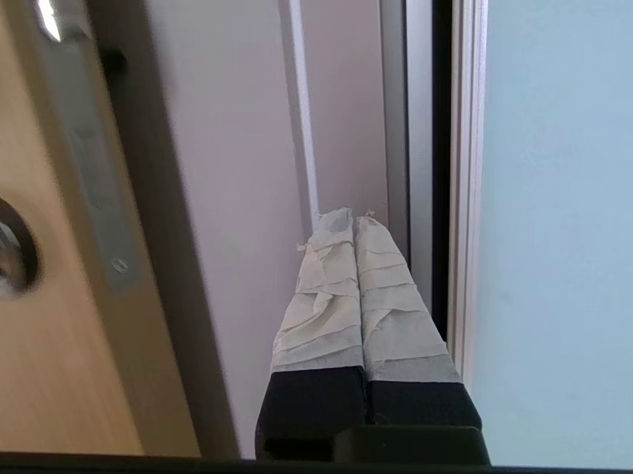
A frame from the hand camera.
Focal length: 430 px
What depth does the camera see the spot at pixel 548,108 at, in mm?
216 mm.
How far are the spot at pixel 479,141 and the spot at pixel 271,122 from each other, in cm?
11.6 cm.
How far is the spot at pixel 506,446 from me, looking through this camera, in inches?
11.5 in.
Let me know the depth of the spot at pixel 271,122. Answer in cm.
25.5 cm.
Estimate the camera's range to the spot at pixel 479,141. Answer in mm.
221 mm.
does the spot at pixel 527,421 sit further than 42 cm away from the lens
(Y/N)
N.
